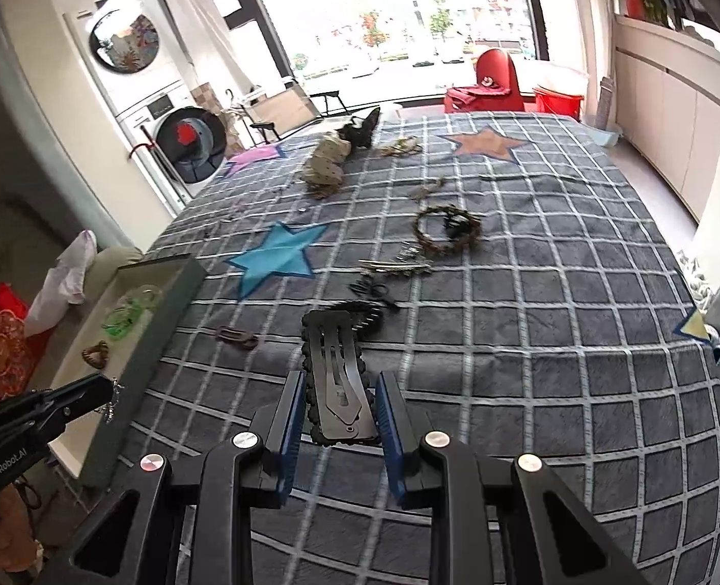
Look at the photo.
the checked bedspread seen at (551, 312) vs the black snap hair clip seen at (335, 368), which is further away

checked bedspread

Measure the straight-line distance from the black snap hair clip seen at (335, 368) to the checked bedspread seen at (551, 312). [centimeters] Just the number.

17.7

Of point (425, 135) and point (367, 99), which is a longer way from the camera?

point (367, 99)

